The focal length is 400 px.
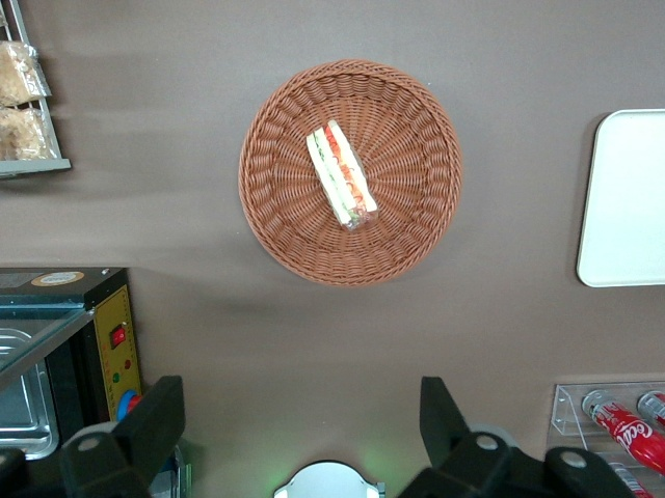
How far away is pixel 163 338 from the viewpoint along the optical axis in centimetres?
63.4

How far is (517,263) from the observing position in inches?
24.56

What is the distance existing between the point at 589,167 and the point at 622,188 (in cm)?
6.3

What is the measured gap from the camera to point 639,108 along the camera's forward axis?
0.569 metres

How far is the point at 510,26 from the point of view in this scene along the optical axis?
0.535 metres

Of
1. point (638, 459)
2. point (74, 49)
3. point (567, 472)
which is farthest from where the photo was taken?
point (638, 459)

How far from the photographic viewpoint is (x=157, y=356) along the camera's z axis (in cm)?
64.2

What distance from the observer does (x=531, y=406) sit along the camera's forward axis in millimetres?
694

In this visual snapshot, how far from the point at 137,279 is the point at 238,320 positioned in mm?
163

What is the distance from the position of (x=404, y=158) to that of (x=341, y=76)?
13.9 centimetres

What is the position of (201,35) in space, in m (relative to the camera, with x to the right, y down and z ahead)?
(-0.176, -0.286, 0.524)

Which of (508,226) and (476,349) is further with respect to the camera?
(476,349)

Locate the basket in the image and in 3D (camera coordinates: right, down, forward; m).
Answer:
(281, 208), at (-0.077, -0.066, 0.575)

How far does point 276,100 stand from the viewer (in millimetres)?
495

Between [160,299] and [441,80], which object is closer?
[441,80]

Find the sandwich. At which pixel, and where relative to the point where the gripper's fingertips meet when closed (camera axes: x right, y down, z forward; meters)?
(341,176), offset (0.019, -0.145, 0.320)

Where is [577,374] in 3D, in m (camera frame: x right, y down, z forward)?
(0.411, 0.204, 0.680)

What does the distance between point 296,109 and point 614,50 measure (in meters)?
0.441

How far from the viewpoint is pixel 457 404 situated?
2.254 feet
